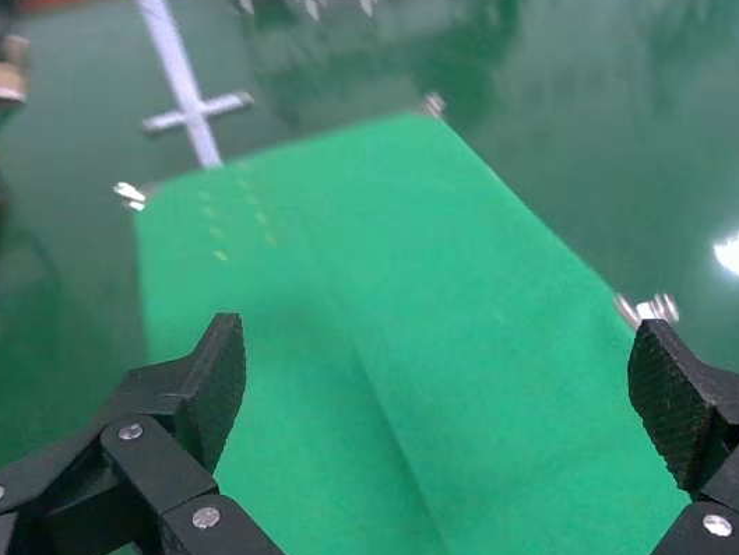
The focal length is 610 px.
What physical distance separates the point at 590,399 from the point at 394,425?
0.223 metres

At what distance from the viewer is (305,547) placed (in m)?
0.623

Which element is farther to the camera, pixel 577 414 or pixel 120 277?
pixel 120 277

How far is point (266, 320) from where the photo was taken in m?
0.879

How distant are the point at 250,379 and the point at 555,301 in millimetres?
410

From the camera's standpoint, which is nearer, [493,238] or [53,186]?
[493,238]

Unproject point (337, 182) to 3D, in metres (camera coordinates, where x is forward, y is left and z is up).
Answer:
(1.077, 0.055, 0.165)

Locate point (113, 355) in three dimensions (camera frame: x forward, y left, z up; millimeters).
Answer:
(1568, 644, -199)

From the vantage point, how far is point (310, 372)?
0.792 metres

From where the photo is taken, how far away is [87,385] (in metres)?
1.519

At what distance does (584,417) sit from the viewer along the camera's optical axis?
646mm

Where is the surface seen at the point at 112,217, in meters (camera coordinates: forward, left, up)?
(2.032, 0.832, 0.193)

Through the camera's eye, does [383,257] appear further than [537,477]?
Yes

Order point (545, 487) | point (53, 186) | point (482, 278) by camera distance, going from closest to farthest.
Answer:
point (545, 487) → point (482, 278) → point (53, 186)

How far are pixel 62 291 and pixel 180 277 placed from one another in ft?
3.285

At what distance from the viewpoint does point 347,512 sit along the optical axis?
641 mm

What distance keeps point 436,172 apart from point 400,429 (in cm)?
48.8

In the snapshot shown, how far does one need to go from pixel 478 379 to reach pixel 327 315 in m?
0.244

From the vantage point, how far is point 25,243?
2.031 meters

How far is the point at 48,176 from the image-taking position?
2.321 metres

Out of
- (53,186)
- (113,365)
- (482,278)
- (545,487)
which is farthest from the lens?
(53,186)

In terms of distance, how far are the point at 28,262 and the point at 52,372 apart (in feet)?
1.751

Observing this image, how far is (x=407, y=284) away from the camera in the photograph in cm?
86.3
